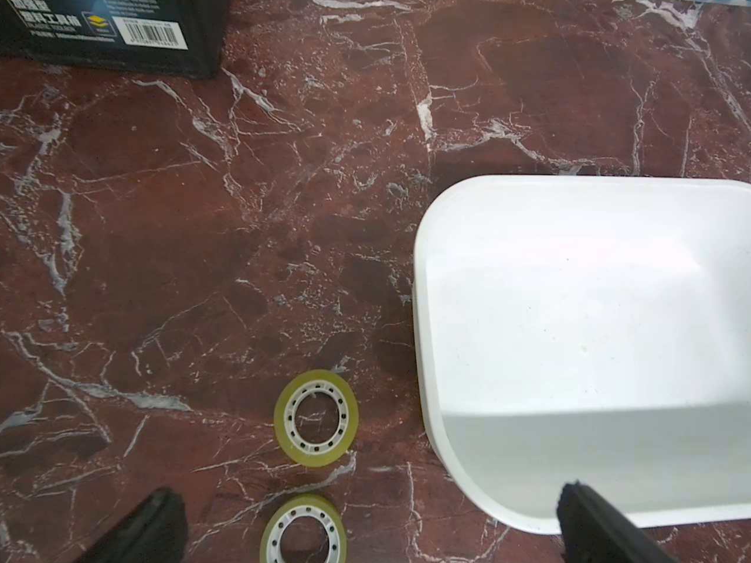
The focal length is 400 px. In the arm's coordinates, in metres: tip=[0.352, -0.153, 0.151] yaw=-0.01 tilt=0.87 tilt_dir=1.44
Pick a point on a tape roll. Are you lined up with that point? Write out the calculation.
Tape roll: pixel (311, 453)
Going straight down, the gripper lands at: (336, 475)
Gap right in the picture ≈ -0.014 m
Gap up in the picture ≈ 0.012 m
Picture right, in the arm's axes = (cos(yaw), sin(yaw)) = (cos(-0.01), sin(-0.01)) = (1.000, -0.010)
Picture up, in the arm's axes = (-sin(yaw), cos(yaw)) = (0.010, 1.000)
Move = gap right × picture right + gap up × picture up = -0.014 × (1.000, -0.010) + 0.012 × (0.010, 1.000) = (-0.014, 0.012) m
Goal = tip + move = (0.352, -0.153) + (-0.014, 0.012) = (0.338, -0.141) m
Length of the move = √((-0.014)² + 0.012²) = 0.018 m
Lined up (within 0.02 m)? 0.018 < 0.02, so yes
